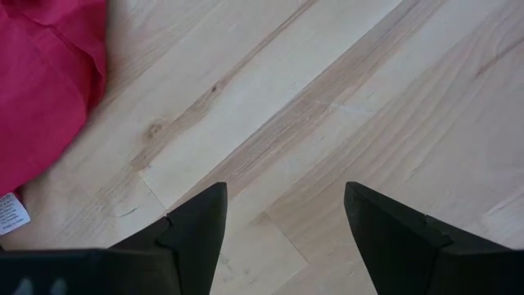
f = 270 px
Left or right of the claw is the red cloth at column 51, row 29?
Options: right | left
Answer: left
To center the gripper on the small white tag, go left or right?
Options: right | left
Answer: left
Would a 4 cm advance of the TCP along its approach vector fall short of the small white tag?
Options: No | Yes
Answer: Yes
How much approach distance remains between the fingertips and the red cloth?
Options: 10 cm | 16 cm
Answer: 10 cm
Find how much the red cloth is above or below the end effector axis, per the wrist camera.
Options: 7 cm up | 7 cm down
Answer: 7 cm up
